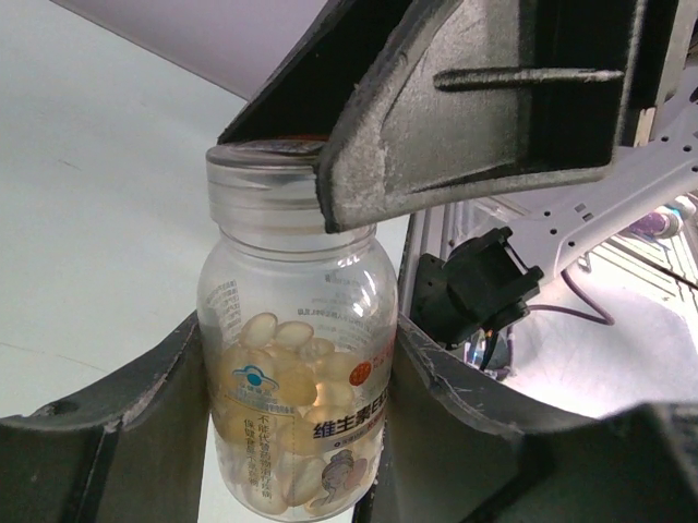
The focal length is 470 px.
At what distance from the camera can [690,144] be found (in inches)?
16.08

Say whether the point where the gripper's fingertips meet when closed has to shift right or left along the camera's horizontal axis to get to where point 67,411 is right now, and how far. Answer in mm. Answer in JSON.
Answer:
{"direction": "left", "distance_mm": 30}

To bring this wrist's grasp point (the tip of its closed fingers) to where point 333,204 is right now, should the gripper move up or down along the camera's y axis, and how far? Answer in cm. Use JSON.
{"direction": "up", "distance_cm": 2.9}

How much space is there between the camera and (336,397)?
0.105 m

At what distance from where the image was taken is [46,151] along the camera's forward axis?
1.537ft

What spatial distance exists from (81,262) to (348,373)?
1.322 ft

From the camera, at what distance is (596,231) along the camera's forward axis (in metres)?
0.430

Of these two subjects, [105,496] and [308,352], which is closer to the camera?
[105,496]

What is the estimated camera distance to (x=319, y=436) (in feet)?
0.352

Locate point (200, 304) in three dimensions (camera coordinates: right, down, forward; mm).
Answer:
(-36, 10, 111)

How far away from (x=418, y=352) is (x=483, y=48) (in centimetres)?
6.6

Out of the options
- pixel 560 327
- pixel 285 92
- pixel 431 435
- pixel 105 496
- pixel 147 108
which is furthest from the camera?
pixel 560 327

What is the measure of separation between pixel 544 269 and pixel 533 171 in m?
0.355

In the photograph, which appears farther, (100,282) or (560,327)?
(560,327)

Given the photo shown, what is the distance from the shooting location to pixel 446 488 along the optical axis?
8.4cm

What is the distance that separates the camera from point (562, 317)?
68.2cm

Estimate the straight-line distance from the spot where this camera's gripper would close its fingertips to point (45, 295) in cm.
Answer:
34.7

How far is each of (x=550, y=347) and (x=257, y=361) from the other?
24.02 inches

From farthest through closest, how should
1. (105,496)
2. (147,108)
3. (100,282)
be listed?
(147,108)
(100,282)
(105,496)

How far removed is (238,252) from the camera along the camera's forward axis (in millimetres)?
100

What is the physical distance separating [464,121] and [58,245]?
437 mm

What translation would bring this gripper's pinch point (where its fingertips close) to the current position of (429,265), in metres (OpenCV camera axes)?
(0.115, -0.014, 0.464)

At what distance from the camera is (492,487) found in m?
0.066

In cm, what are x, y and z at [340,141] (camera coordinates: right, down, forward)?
(-0.2, -2.1, 8.3)

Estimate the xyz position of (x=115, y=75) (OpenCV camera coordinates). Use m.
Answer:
(-0.300, -0.238, 0.575)

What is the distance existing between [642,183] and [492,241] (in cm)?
13.0
